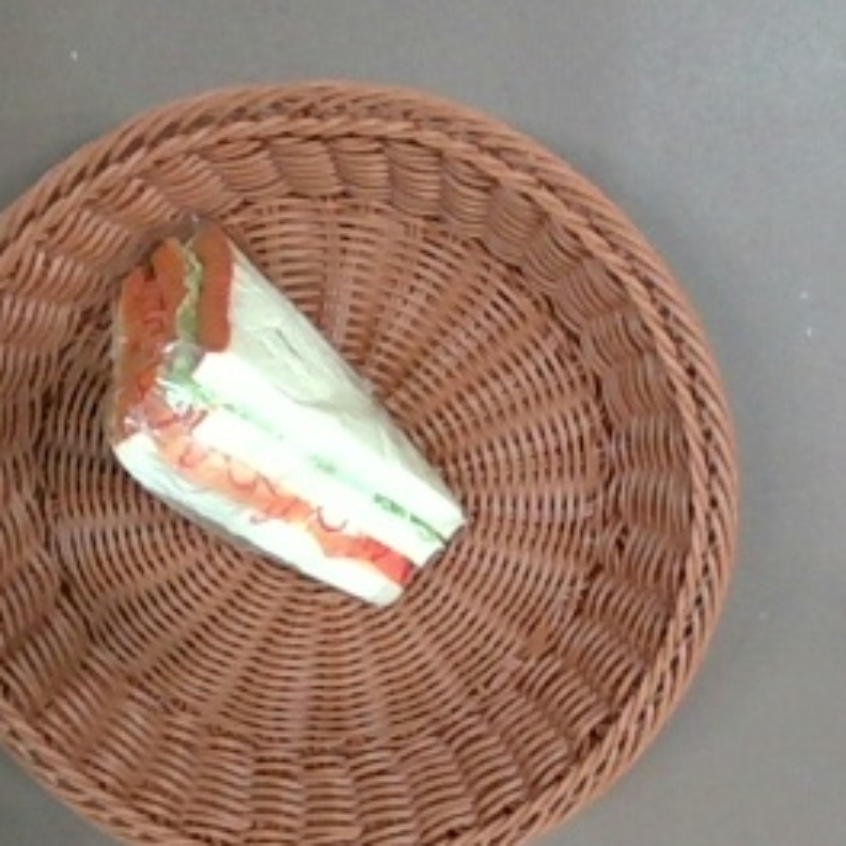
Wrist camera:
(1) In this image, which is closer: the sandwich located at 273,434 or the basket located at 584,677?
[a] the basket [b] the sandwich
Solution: b
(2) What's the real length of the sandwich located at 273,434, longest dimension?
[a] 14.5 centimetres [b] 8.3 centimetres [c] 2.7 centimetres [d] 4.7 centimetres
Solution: a
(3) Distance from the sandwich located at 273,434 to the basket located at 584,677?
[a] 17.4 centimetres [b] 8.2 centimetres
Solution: a
